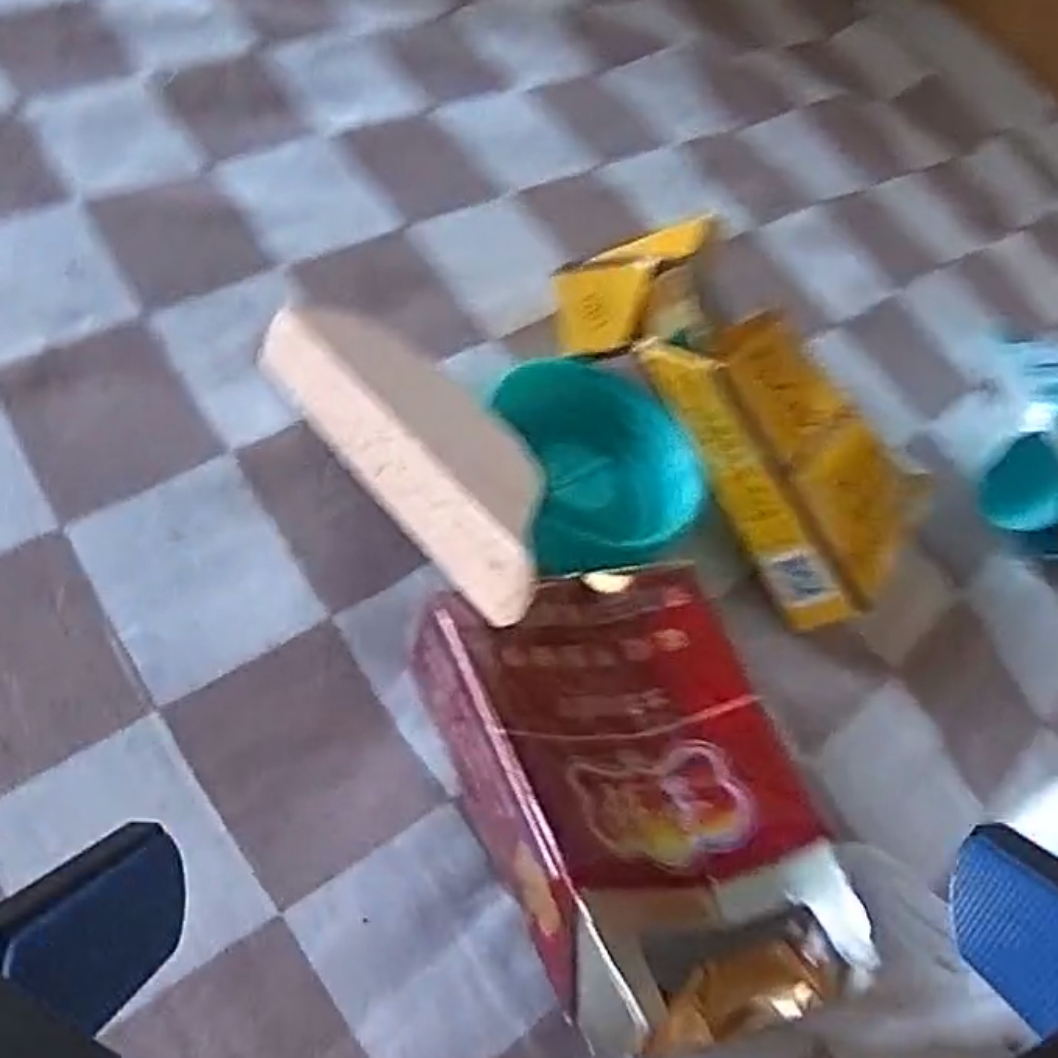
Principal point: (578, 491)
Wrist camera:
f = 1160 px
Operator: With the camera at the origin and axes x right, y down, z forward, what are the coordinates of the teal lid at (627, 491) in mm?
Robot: (13, -16, 254)
